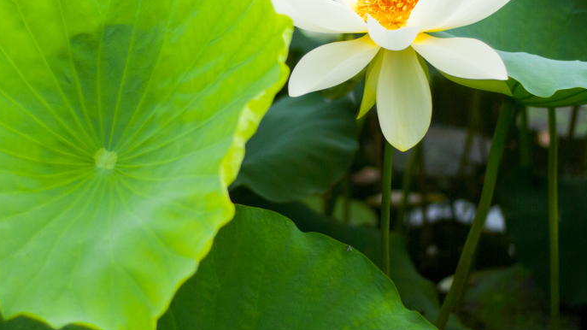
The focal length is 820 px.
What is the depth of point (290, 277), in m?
0.667
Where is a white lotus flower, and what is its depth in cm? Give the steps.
Location: (391, 28)
Edges: (273, 5), (501, 60)
Apparent size = √((501 - 273)² + (60 - 5)²) = 235 px
True size ≈ 17.9 cm
Depth = focal length · true size / apparent size = 820 · 17.9 / 235 = 62.5 cm
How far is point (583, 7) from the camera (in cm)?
86.1
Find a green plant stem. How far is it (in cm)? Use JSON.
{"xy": [479, 213], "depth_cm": 78.3}
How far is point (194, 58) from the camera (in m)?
0.631
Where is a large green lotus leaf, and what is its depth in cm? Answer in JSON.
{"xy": [244, 318], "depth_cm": 65.6}
